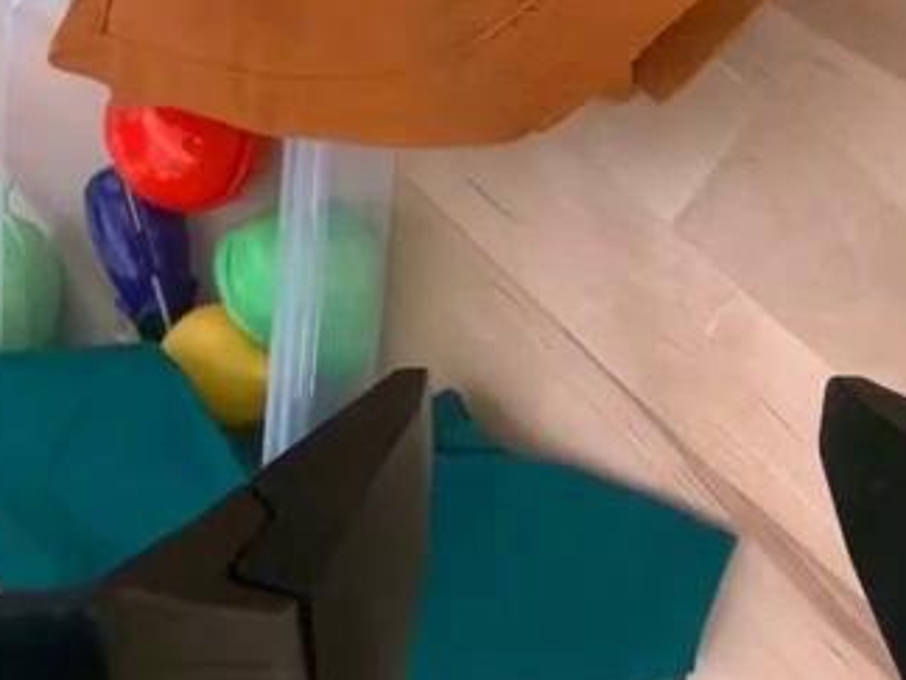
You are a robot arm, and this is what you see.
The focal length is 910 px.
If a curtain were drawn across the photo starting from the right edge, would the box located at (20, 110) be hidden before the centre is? No
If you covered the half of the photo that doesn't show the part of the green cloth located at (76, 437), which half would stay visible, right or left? Left
